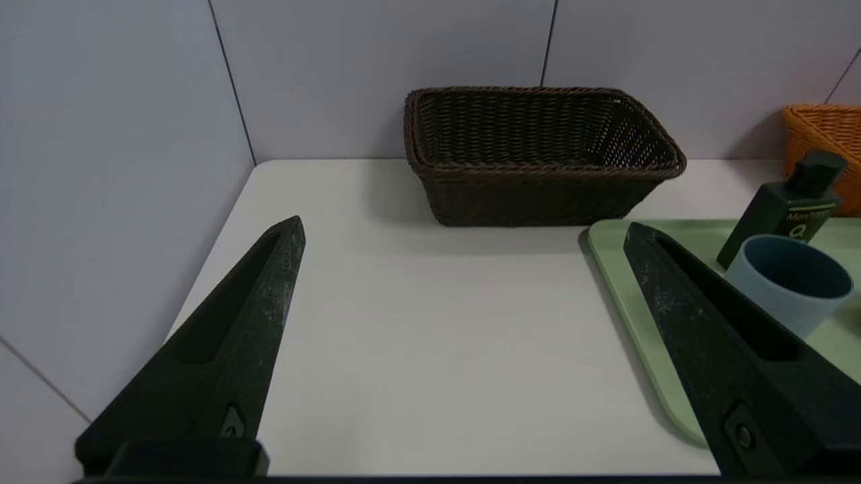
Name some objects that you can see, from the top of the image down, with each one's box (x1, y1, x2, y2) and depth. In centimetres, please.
dark brown wicker basket: [404, 87, 686, 226]; 60.6 cm
orange wicker basket: [783, 104, 861, 217]; 59.4 cm
dark green bottle: [717, 151, 847, 269]; 38.6 cm
green tray: [589, 218, 861, 446]; 39.3 cm
light blue cup: [725, 235, 854, 339]; 35.0 cm

